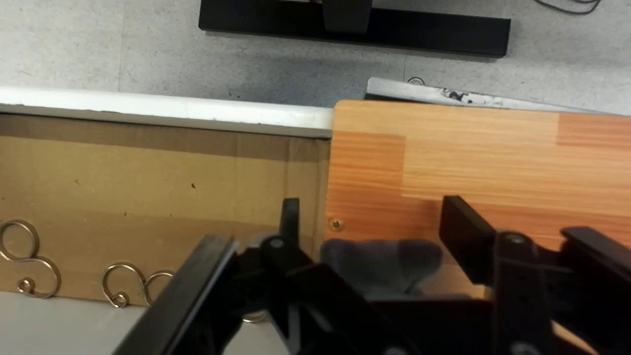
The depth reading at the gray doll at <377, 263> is 17 cm.
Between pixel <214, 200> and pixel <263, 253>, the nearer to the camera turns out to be pixel <263, 253>.
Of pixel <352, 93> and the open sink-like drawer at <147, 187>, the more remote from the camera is pixel <352, 93>.
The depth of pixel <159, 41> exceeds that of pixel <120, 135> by 51 cm.
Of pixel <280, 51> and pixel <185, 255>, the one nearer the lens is pixel <185, 255>.
